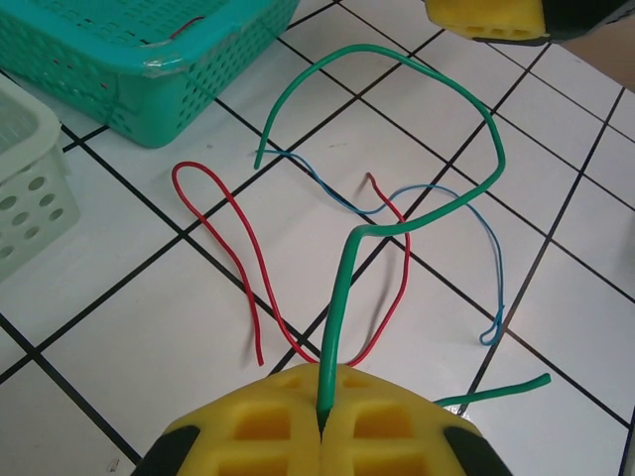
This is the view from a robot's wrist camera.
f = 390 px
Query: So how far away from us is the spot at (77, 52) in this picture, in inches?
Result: 6.5 inches
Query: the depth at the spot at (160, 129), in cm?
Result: 24.9 centimetres
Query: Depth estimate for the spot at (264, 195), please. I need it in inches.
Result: 10.9 inches
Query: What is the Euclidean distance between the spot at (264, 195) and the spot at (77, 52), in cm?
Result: 13.7 centimetres
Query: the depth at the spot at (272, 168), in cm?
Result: 28.9 centimetres
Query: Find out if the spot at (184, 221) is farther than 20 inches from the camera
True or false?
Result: false
